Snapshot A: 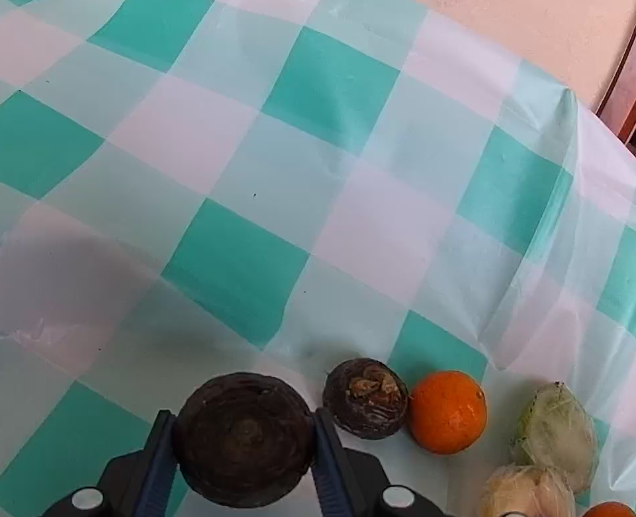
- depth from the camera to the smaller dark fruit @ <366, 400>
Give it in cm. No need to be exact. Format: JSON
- {"answer_cm": 15}
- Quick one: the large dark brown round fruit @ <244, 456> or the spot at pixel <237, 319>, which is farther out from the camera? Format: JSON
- {"answer": "spot at pixel <237, 319>"}
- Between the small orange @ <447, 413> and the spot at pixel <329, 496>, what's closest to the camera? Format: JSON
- {"answer": "spot at pixel <329, 496>"}
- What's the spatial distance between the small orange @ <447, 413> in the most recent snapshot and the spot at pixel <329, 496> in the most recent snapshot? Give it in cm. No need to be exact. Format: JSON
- {"answer_cm": 9}
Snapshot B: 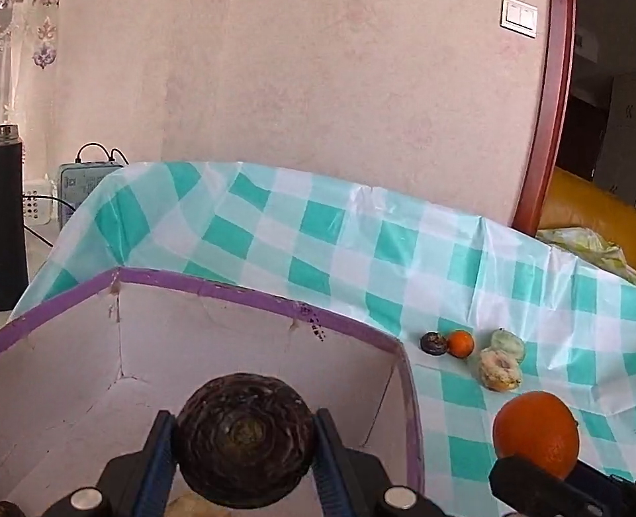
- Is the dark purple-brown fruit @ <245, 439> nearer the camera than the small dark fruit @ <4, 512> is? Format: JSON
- {"answer": true}
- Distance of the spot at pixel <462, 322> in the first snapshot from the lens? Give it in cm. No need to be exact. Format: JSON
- {"answer_cm": 21}
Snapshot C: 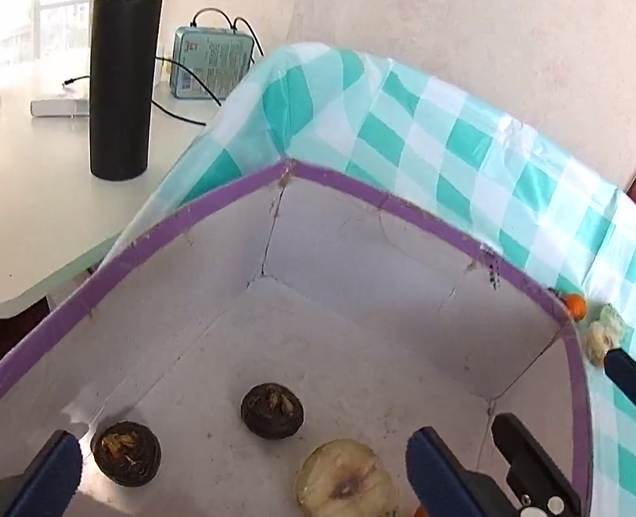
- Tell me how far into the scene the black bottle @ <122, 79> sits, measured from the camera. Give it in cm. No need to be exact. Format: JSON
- {"answer_cm": 33}
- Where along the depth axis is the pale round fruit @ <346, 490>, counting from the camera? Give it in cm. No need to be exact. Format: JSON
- {"answer_cm": 20}
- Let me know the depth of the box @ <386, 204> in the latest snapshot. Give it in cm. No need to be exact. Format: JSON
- {"answer_cm": 29}
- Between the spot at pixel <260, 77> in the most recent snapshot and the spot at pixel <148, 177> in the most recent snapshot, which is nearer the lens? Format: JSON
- {"answer": "spot at pixel <260, 77> in the most recent snapshot"}
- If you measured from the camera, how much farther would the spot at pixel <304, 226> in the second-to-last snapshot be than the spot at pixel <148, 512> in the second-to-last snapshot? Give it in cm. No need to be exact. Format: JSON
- {"answer_cm": 52}
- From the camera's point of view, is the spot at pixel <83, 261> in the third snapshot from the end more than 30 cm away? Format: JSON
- {"answer": false}
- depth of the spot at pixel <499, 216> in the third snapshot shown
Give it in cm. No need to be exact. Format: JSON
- {"answer_cm": 51}
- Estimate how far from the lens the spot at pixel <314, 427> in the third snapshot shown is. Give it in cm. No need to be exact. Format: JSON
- {"answer_cm": 26}
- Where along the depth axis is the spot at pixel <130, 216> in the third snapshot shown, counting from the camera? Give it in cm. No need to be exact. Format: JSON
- {"answer_cm": 35}
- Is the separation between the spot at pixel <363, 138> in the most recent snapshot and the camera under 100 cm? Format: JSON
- {"answer": true}
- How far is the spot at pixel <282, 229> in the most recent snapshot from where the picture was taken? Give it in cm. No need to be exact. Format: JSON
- {"answer_cm": 33}
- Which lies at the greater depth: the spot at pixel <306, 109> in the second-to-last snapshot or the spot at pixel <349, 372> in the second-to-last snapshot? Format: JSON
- {"answer": "spot at pixel <306, 109> in the second-to-last snapshot"}
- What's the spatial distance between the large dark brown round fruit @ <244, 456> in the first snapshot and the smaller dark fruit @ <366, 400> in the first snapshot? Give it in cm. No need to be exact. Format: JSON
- {"answer_cm": 7}
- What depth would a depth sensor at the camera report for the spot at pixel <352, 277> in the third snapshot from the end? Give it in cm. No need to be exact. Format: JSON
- {"answer_cm": 20}
